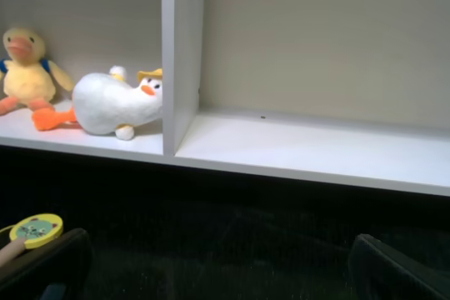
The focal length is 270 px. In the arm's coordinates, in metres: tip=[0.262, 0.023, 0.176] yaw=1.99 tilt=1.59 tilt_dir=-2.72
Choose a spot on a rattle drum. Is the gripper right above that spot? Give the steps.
Rattle drum: pixel (17, 237)
Spot straight below the gripper: below the image
Error right in the image ≈ -0.206 m
Error up in the image ≈ 0.131 m
Image right, in the arm's axes = (cos(yaw), sin(yaw)) = (cos(1.99), sin(1.99)) = (-0.407, 0.913)
Image up, in the arm's axes = (-sin(yaw), cos(yaw)) = (-0.913, -0.407)
Move = error right * image right + error up * image up = -0.206 * (-0.407, 0.913) + 0.131 * (-0.913, -0.407) = (-0.036, -0.241) m
New position = tip + move = (0.262, 0.023) + (-0.036, -0.241) = (0.226, -0.218) m
Distance to move = sqrt((-0.036)^2 + (-0.241)^2) = 0.244 m
Lined up (within 0.02 m)? 0.244 >= 0.02, so no
